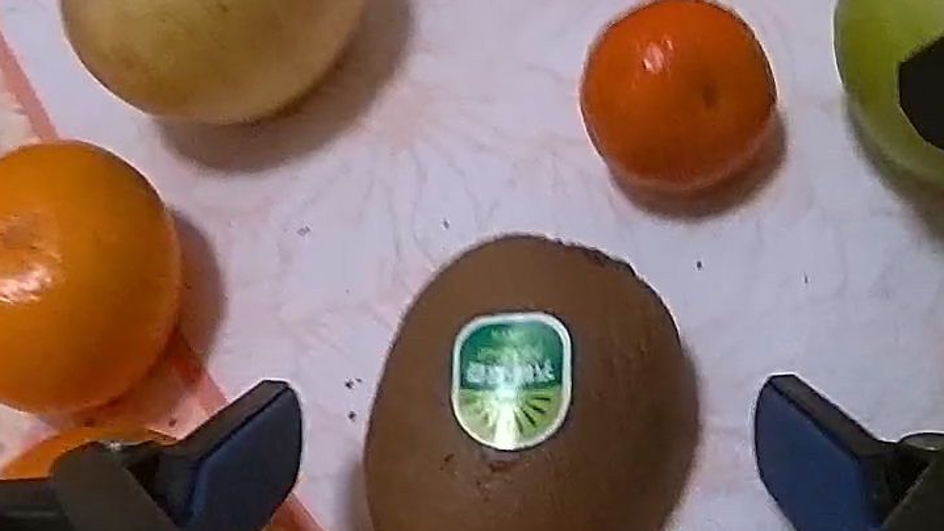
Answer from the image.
From the camera's view, is the claim 'the green sticker at pixel (512, 363) is not right of the orange at pixel (679, 96)' mistaken? no
Suppose wrapping paper unrolled sideways across the frame reached the green sticker at pixel (512, 363) first and the orange at pixel (679, 96) second. Which edge, left or right, did it start at? left
Trimming the image from the bottom edge upward, which of the orange at pixel (679, 96) or the green sticker at pixel (512, 363) stays visible longer? the orange
